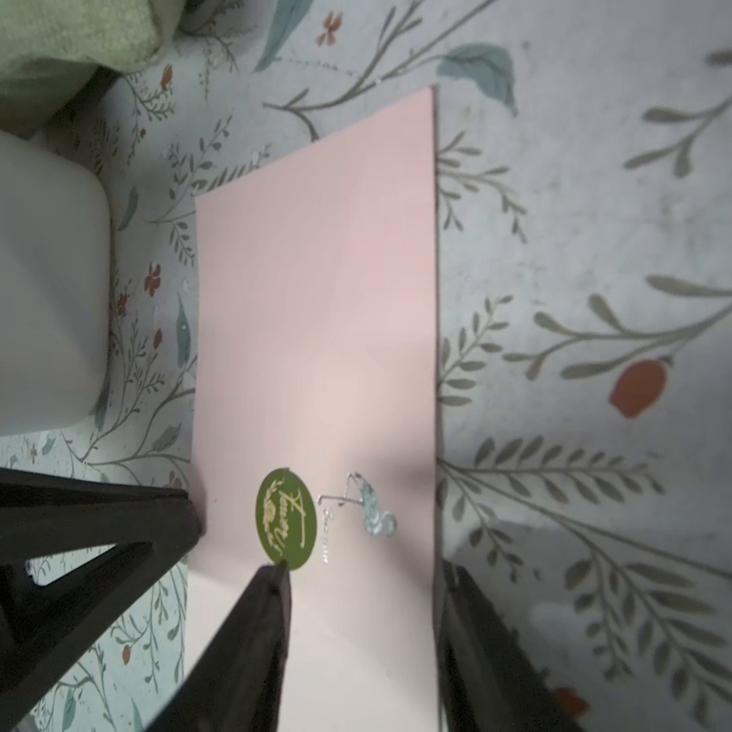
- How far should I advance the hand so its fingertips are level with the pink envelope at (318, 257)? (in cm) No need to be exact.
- I'd say 7 cm.
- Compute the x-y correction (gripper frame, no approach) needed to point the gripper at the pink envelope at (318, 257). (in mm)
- Move 15 mm to the left and 56 mm up.
